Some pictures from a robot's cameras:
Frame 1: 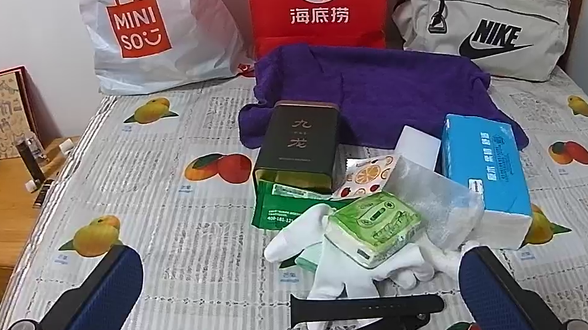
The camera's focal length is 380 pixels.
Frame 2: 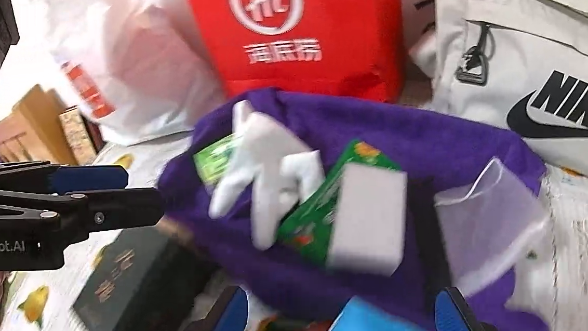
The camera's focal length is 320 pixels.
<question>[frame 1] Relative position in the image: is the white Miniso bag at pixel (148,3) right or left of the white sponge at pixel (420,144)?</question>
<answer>left</answer>
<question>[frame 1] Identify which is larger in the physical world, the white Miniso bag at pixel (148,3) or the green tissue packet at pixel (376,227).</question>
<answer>white Miniso bag</answer>
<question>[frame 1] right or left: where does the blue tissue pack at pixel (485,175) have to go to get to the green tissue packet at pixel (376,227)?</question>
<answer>left</answer>
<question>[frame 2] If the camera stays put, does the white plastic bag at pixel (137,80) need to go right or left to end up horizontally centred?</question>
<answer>right</answer>
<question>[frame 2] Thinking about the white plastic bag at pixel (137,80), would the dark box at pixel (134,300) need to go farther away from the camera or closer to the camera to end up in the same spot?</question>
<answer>farther</answer>
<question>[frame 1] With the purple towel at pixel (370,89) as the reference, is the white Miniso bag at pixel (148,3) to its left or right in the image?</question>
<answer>left</answer>
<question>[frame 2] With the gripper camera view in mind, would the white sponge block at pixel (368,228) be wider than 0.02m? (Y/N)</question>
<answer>Y</answer>
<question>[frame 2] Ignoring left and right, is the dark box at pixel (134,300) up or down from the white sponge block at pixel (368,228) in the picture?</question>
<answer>down</answer>
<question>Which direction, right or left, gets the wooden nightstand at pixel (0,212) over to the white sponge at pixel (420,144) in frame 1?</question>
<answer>right</answer>
